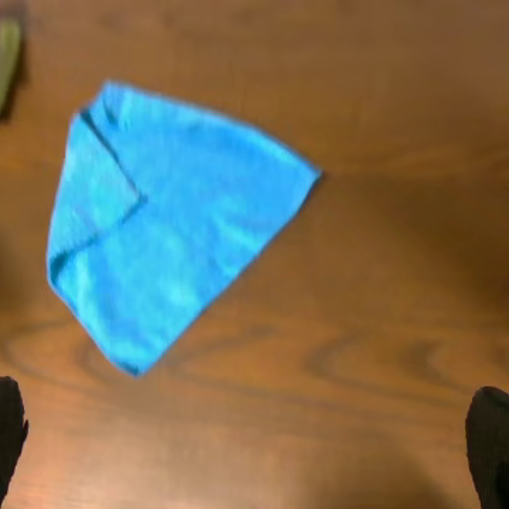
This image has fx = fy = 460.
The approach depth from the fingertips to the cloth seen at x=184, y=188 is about 437 millimeters.
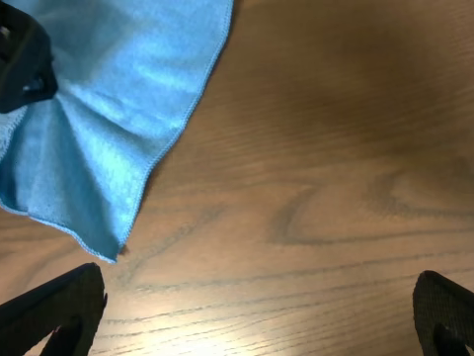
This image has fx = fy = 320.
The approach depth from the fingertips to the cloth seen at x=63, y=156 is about 194 millimeters.
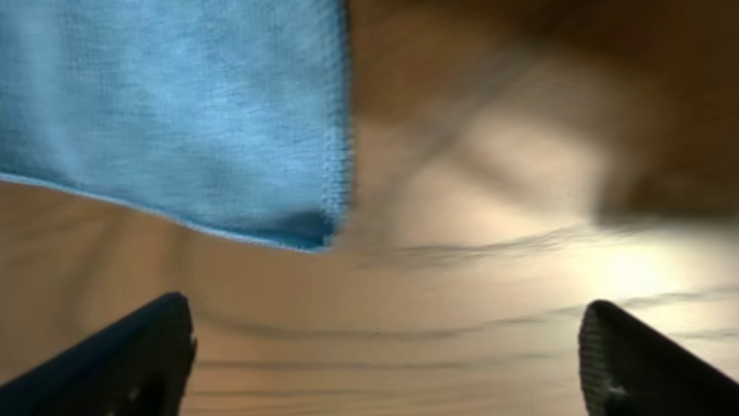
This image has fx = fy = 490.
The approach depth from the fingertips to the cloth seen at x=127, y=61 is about 74 millimeters.
